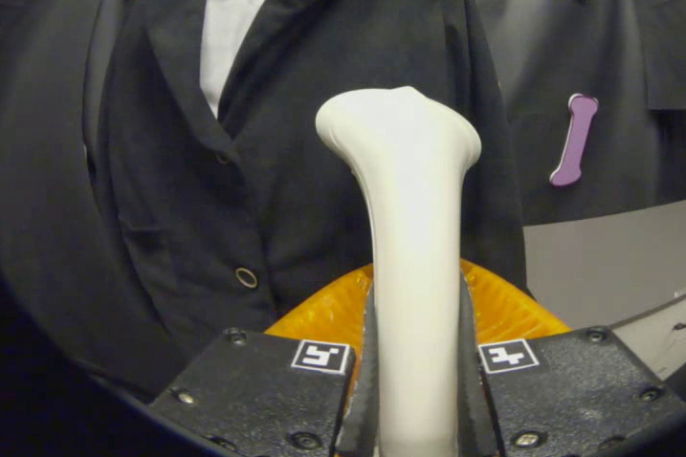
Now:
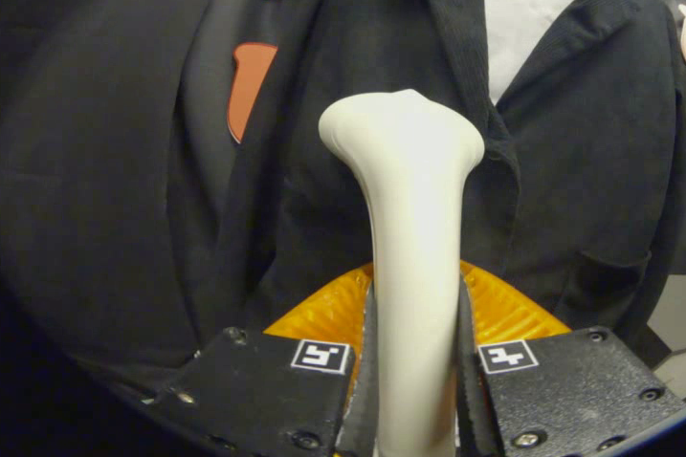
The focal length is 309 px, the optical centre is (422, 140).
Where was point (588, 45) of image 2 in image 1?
[288, 20]
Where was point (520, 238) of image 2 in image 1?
[266, 229]
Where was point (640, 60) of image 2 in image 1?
[375, 9]
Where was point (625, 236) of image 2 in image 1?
hidden
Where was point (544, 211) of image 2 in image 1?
[278, 200]
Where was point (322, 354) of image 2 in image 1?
on the gripper
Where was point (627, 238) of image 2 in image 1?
hidden
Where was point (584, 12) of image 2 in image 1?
out of view
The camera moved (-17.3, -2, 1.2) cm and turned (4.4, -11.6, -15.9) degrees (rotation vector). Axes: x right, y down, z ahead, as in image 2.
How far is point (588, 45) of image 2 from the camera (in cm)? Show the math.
Match in image 1: (288, 20)
Lens distortion: too large to triangulate
Estimated depth ≈ 22.7 cm
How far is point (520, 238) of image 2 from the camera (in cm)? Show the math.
Match in image 1: (266, 229)
Lens distortion: too large to triangulate
Estimated depth ≈ 21.7 cm
